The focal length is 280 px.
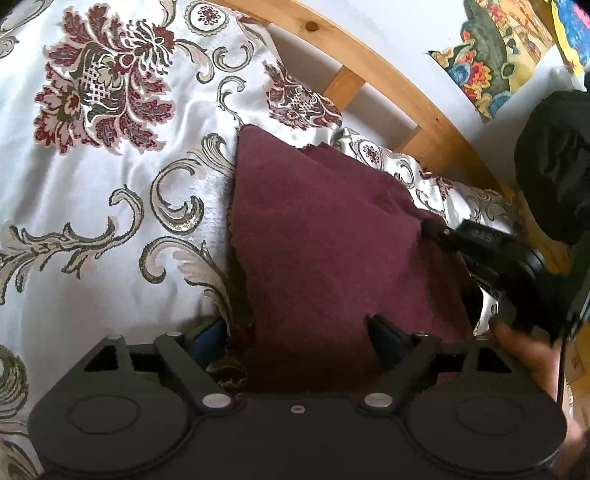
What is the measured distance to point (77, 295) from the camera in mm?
109

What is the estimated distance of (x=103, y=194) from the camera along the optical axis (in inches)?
5.66

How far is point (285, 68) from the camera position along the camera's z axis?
38.3cm

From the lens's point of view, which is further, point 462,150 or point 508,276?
point 462,150

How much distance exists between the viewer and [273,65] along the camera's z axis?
13.03 inches

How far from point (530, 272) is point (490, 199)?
1.305ft

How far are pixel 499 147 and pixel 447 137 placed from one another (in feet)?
0.770

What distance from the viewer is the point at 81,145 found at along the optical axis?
13.7 cm

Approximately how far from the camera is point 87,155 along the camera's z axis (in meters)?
0.140

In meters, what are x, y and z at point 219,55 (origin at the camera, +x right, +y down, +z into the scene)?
(-0.100, -0.252, 0.271)

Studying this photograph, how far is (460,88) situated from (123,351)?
0.667 metres

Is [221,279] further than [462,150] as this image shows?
No

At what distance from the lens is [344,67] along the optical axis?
14.50 inches

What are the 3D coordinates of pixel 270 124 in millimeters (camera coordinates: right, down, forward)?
(-34, -161, 314)

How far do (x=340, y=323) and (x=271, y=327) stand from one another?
3.7cm

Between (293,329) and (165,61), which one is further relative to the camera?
(165,61)

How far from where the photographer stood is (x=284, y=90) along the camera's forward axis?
1.139 feet

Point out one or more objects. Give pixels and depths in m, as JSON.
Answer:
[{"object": "white satin bed cover", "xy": [110, 202], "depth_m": 0.146}, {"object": "wooden bed rail", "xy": [381, 74], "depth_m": 0.375}, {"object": "small maroon cloth", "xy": [324, 228], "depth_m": 0.175}]
